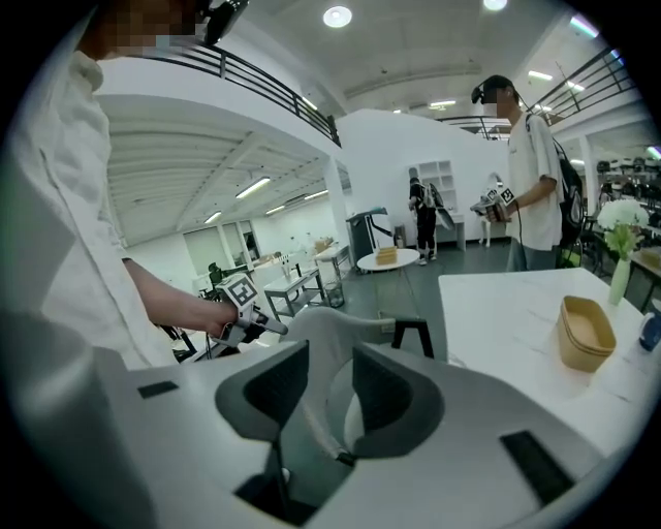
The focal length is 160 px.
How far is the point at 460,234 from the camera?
2714 mm

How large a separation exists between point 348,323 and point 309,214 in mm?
5455

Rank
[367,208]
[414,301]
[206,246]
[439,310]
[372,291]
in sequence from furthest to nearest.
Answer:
[206,246] → [367,208] → [372,291] → [414,301] → [439,310]

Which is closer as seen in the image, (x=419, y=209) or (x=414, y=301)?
(x=414, y=301)

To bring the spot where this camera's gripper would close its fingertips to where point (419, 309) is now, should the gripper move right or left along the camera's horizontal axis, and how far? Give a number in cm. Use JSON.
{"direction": "right", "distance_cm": 90.8}

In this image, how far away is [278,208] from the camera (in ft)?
16.94

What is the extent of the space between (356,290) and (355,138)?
3550 millimetres

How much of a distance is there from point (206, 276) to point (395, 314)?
6071mm

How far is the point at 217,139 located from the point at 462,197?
4478 mm

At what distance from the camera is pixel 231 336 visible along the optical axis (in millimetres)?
295

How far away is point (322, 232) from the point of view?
563.7 cm

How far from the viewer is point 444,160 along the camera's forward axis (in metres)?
2.48

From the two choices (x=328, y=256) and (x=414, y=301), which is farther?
(x=328, y=256)

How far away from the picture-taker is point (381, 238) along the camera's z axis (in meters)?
2.49

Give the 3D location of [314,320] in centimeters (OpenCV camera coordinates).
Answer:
(-6.2, 18.7, 51.1)

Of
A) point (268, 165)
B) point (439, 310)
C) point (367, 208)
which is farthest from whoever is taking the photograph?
point (367, 208)

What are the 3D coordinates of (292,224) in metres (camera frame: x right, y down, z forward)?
(-1.460, -1.504, 5.490)

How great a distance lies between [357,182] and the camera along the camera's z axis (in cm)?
348.9

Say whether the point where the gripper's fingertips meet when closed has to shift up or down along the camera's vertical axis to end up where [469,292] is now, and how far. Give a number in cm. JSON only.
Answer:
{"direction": "down", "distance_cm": 3.0}

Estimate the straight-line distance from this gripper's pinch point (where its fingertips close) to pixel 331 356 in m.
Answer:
0.48

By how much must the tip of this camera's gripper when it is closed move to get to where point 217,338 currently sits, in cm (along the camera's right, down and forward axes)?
(-25.0, 10.8, 17.6)

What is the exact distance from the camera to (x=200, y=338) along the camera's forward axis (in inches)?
38.41

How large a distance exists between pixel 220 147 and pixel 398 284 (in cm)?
331.4

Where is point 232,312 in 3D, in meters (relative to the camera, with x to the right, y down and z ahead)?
(-0.221, 0.104, 0.304)

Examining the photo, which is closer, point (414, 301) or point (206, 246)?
point (414, 301)

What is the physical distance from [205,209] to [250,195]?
1.45 meters

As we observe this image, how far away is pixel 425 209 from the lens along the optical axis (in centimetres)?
231.3
